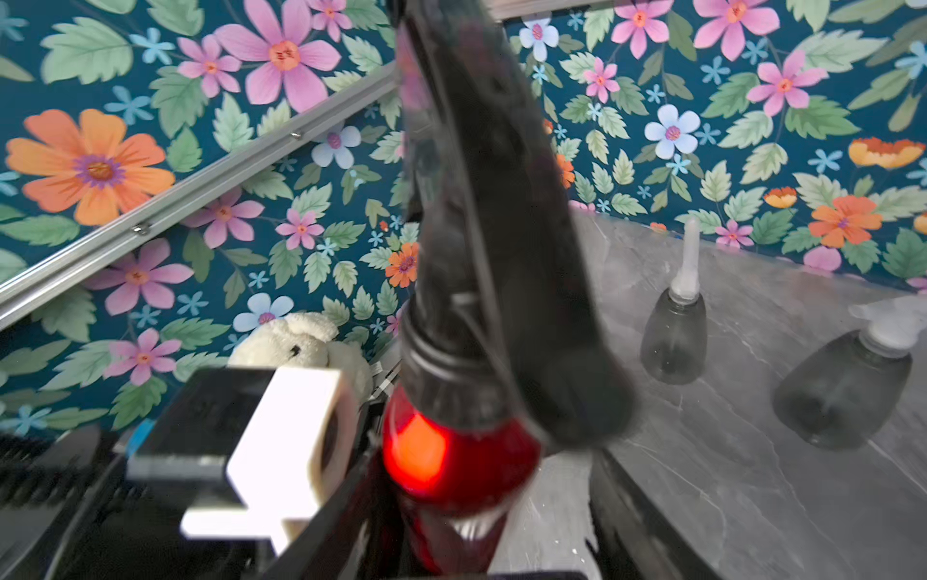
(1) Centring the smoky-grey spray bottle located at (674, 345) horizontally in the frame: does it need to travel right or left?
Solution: Left
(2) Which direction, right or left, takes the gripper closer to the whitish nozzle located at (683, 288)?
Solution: Right
